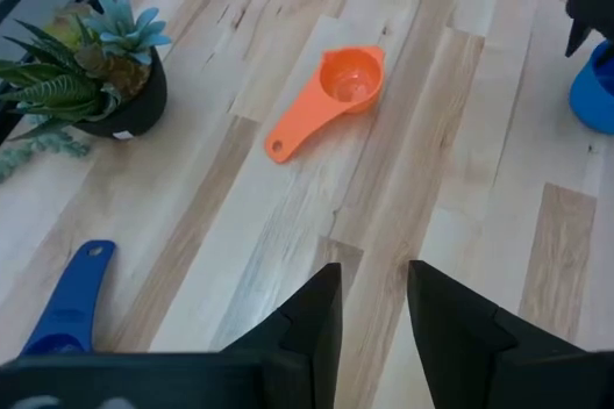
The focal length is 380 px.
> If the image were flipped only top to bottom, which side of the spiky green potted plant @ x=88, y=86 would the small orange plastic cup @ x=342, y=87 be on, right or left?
right
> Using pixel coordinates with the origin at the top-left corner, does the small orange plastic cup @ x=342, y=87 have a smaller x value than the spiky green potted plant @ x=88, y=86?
no
